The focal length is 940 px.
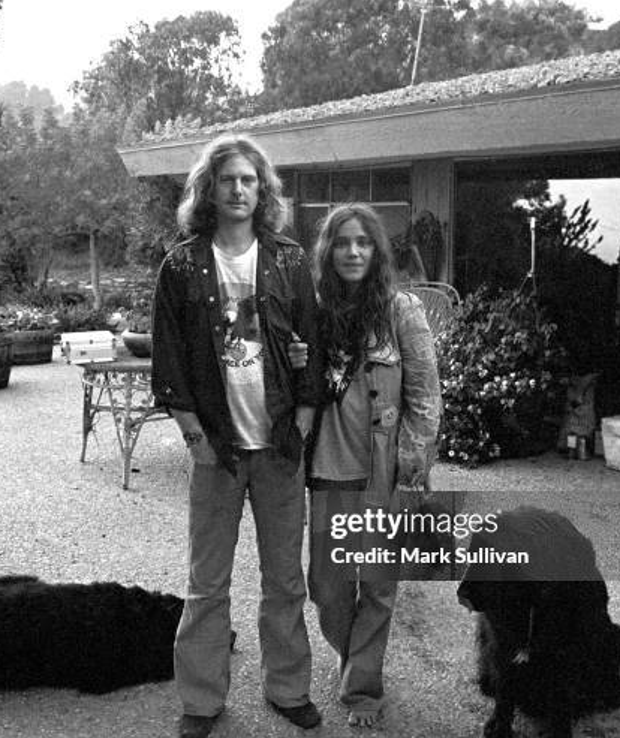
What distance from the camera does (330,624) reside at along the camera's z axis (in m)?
3.02

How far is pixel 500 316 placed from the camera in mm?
6784

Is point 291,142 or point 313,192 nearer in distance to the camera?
point 291,142

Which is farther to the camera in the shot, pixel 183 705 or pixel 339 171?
pixel 339 171

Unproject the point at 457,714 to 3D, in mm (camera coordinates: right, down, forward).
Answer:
(479, 1124, 3045)

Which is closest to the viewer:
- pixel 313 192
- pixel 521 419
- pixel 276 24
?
pixel 521 419

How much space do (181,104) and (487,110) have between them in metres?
39.8

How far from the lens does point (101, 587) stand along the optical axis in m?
3.52

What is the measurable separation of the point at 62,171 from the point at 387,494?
16250 millimetres

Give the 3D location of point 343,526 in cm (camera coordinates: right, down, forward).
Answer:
(10, 48, 287)

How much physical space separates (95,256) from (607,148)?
47.0 feet

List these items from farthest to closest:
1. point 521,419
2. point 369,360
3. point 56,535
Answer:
point 521,419
point 56,535
point 369,360

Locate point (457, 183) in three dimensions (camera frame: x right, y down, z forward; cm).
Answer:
(120, -150, 766)

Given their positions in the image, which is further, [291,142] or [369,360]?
[291,142]

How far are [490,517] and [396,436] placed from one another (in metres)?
0.38

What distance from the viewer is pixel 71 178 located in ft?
58.6

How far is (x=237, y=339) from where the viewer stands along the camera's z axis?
2.76 m

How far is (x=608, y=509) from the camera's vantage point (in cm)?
540

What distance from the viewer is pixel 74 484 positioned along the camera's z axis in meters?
6.09

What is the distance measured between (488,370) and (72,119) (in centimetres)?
1680

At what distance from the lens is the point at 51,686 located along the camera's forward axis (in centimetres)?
323

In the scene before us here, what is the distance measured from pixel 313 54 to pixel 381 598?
4114 centimetres

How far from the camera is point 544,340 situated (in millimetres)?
6568
